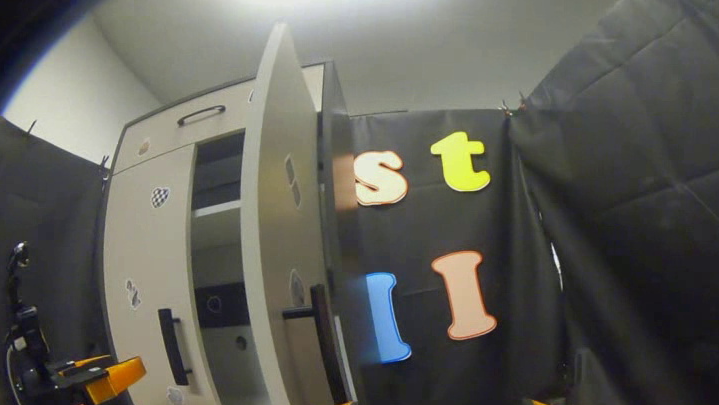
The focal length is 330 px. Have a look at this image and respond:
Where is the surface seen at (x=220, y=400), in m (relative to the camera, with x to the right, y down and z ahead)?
(-0.379, 0.496, 0.594)

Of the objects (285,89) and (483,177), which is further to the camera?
(483,177)

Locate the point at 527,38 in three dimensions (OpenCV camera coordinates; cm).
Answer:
(77.9, -106.1, 135.6)

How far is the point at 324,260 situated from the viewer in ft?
1.462

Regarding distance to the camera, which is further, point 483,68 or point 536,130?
point 483,68

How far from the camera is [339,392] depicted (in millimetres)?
212

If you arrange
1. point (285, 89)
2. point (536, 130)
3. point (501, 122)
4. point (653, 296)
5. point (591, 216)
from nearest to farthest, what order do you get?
1. point (285, 89)
2. point (653, 296)
3. point (591, 216)
4. point (536, 130)
5. point (501, 122)

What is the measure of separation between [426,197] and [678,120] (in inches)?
33.60

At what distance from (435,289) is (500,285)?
228 mm

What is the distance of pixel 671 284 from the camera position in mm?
418

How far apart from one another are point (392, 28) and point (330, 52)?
1.234 ft

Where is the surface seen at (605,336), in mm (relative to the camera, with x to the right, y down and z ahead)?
(678, 401, 628)

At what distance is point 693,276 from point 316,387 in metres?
0.699

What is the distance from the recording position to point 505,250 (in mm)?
1019

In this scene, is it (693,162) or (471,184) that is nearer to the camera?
(693,162)

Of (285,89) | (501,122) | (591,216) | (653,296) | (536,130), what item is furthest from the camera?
(501,122)

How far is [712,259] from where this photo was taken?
0.311m

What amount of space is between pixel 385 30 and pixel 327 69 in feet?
4.188

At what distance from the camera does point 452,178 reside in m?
1.149

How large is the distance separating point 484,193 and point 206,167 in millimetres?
908

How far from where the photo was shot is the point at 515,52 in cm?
136.9

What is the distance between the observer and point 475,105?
1.306m

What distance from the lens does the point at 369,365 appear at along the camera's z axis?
0.496 meters
